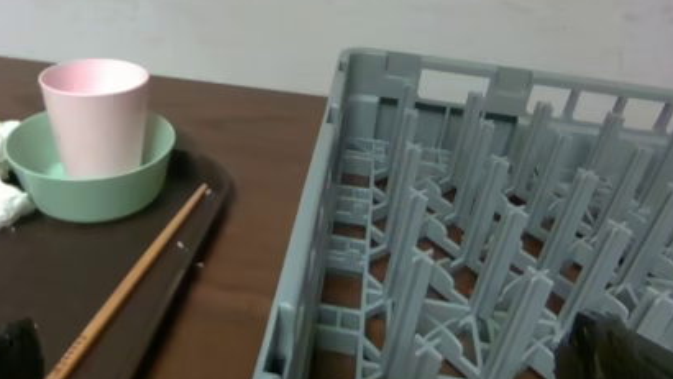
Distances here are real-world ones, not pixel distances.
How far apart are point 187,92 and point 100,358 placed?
1.181 ft

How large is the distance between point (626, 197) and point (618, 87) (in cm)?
10.2

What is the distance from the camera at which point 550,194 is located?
0.427m

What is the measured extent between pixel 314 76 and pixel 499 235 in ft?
1.167

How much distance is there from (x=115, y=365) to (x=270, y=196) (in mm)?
187

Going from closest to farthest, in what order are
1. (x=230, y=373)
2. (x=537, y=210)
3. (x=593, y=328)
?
(x=593, y=328) → (x=230, y=373) → (x=537, y=210)

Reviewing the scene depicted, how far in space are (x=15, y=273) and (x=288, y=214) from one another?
188 millimetres

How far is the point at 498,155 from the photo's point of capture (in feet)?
1.571

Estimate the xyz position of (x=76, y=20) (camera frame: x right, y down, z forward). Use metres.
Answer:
(-0.297, -0.193, 0.576)

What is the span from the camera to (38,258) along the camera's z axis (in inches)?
12.83

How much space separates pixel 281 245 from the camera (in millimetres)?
374

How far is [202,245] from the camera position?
36.2 centimetres

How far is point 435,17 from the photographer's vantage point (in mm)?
558

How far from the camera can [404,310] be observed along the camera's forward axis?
0.273m

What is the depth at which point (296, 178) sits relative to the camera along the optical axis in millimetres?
453

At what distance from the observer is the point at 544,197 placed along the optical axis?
16.81 inches

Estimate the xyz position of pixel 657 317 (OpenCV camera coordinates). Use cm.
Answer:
(14.1, 5.6, 24.9)

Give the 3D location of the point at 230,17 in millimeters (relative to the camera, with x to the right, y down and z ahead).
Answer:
(-116, -189, 567)

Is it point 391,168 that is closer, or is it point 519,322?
point 519,322

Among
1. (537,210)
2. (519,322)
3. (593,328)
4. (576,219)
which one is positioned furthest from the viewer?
(537,210)

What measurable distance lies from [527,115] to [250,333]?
301mm

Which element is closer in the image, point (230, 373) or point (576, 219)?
point (230, 373)

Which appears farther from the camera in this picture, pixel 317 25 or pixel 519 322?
pixel 317 25
